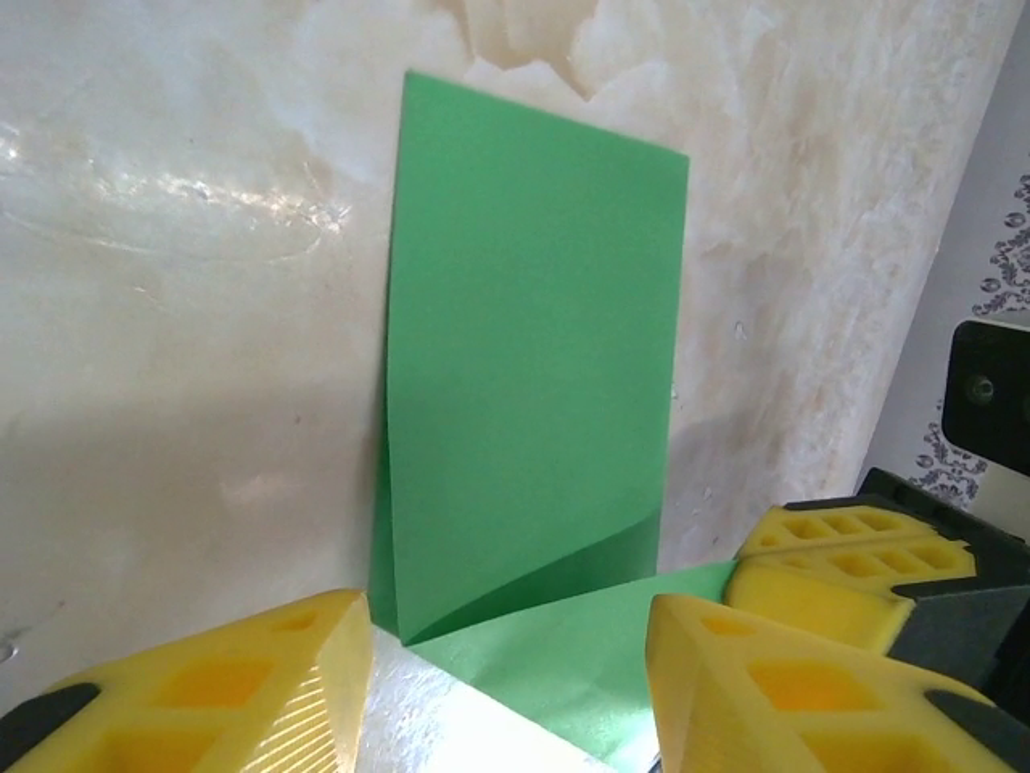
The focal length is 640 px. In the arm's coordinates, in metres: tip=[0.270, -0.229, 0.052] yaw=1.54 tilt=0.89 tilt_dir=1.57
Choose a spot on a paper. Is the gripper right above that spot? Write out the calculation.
Paper: pixel (538, 245)
Where the gripper would land: (348, 522)
Gap right in the image ≈ 0.052 m
Gap up in the image ≈ 0.042 m
Image right, in the arm's axes = (cos(yaw), sin(yaw)) = (cos(1.54), sin(1.54)) = (0.031, 1.000)
Image up, in the arm's axes = (-sin(yaw), cos(yaw)) = (-1.000, 0.031)
Move = gap right × image right + gap up × image up = 0.052 × (0.031, 1.000) + 0.042 × (-1.000, 0.031) = (-0.040, 0.053) m
New position = tip + move = (0.270, -0.229) + (-0.040, 0.053) = (0.230, -0.176) m
Distance to move = √((-0.040)² + 0.053²) = 0.066 m
Lined up (within 0.02 m)? 0.066 ≥ 0.02, so no
